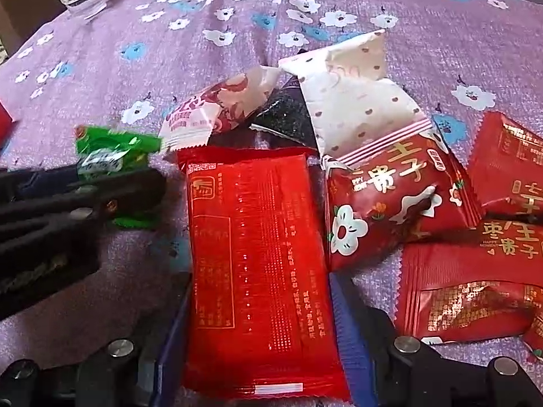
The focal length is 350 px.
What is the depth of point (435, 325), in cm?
10.2
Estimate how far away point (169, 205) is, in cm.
16.6
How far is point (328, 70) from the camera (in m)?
0.144
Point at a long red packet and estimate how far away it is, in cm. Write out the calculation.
Position in the image: (261, 270)
Endpoints: (191, 275), (328, 273)
Apparent span = √((328 - 191)² + (275 - 273)²) = 137 px
Physical span ≈ 4.6 cm
Depth = focal length × physical span / apparent span = 350 × 4.6 / 137 = 11.8 cm
